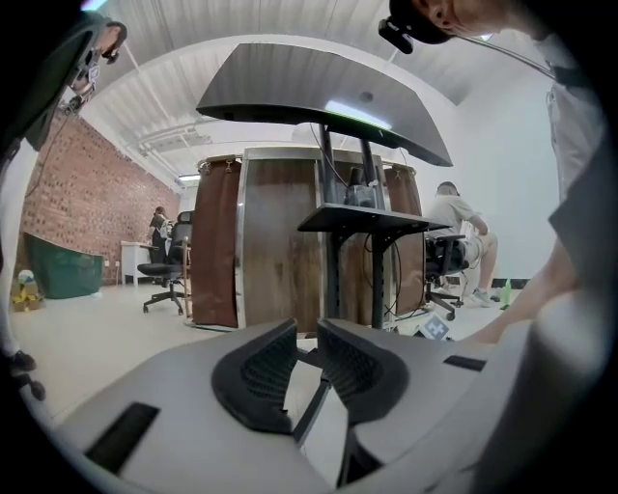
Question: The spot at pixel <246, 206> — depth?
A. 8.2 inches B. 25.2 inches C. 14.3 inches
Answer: B

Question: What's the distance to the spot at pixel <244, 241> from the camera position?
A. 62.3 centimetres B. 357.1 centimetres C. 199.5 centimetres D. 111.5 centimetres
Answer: A

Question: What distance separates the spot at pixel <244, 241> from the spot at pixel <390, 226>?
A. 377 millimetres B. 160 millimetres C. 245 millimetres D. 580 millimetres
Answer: D

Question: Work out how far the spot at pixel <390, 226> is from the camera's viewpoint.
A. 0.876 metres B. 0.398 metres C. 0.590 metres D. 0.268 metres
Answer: B

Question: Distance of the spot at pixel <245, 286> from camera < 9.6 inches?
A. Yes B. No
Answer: B

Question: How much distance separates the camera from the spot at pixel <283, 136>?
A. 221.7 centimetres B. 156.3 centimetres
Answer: A

